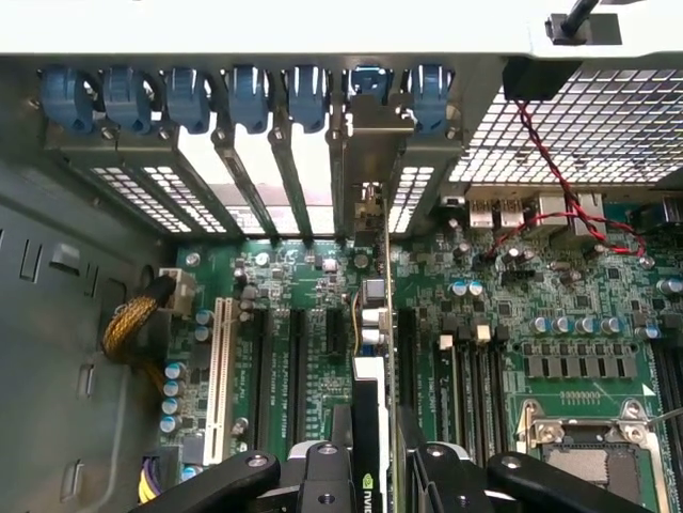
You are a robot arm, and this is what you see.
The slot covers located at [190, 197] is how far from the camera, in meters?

0.192

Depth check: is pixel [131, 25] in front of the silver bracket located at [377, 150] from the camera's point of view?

yes

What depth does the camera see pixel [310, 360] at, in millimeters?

236

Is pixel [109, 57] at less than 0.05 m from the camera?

no

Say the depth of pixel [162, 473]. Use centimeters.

19.9

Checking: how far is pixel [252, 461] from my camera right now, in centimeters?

10.1

